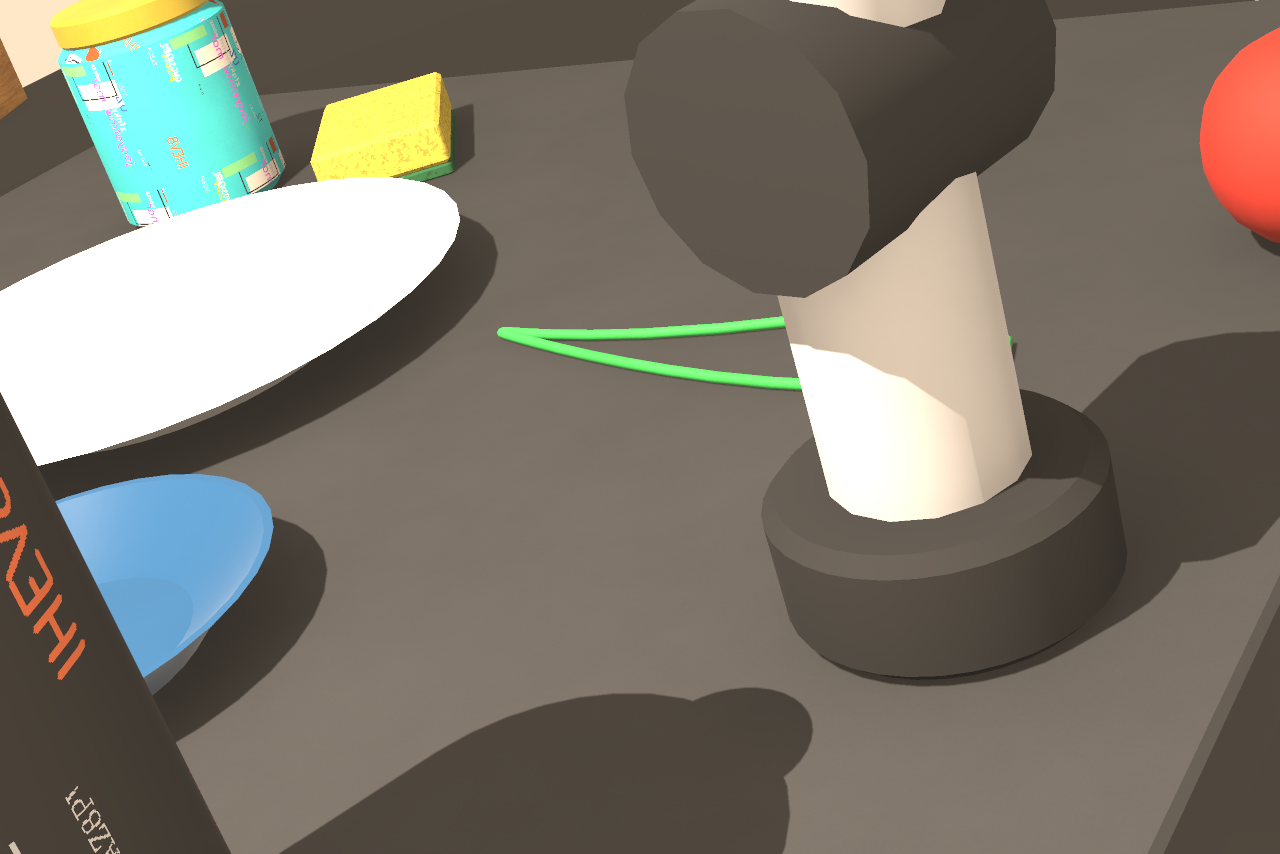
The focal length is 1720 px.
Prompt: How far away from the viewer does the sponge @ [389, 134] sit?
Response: I'd estimate 84.1 centimeters.

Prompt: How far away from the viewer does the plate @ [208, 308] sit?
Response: I'd estimate 76.0 centimeters.

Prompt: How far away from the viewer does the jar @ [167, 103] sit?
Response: I'd estimate 86.3 centimeters.

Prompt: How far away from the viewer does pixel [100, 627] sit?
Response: I'd estimate 30.1 centimeters.

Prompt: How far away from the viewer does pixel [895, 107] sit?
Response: I'd estimate 33.5 centimeters.

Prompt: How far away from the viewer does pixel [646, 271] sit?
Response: I'd estimate 66.7 centimeters.

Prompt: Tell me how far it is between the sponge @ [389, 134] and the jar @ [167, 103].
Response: It comes to 11.8 centimeters.

